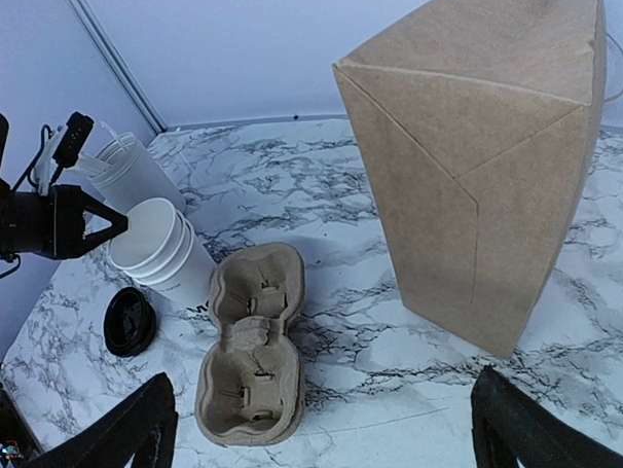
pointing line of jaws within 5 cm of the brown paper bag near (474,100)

No

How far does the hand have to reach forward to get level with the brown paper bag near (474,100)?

7.2 cm

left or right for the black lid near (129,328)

Left

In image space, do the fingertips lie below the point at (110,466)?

No

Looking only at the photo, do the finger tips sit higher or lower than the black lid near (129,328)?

Lower

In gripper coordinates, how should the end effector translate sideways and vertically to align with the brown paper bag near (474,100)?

6.0 cm right / 7.4 cm up

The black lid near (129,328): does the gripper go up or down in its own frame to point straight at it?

Down

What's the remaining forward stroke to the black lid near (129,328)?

25.4 cm

